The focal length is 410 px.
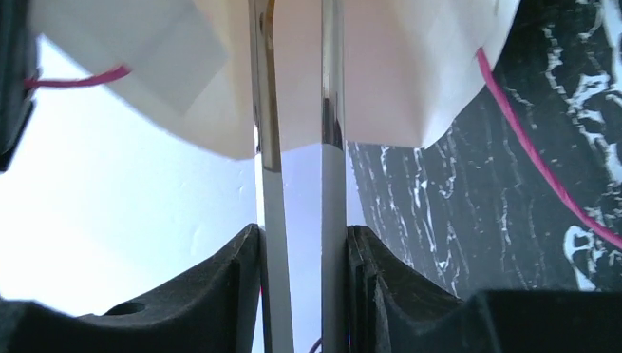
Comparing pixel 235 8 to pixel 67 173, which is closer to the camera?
pixel 235 8

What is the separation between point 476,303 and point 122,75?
0.598ft

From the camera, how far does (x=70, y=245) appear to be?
2.475 ft

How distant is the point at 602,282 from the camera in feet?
0.517

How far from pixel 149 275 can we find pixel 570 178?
0.762 m

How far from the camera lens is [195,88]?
0.205 meters

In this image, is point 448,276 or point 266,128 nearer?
point 266,128

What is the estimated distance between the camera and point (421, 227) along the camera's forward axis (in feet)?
1.310

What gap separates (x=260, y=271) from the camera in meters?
0.132

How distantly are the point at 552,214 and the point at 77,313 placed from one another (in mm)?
844

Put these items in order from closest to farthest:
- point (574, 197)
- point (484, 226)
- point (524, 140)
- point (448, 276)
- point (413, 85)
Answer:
point (574, 197) → point (524, 140) → point (413, 85) → point (484, 226) → point (448, 276)

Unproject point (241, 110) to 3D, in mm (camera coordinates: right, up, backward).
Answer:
(-36, 34, -217)

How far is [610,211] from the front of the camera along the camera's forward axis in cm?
14.4

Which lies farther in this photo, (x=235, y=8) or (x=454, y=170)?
(x=454, y=170)

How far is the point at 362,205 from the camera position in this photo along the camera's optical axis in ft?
2.416

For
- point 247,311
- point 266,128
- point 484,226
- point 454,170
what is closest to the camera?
point 247,311

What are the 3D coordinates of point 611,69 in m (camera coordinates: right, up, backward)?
(0.097, 0.034, -0.129)

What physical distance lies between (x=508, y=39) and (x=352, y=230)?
11.5 cm

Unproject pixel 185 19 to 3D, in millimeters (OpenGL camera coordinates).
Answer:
(-56, 70, -188)

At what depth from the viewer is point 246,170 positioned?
0.760 meters

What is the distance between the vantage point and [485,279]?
0.898 feet

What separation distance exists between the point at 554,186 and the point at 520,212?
0.035m

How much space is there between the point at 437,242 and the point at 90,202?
63.6 cm
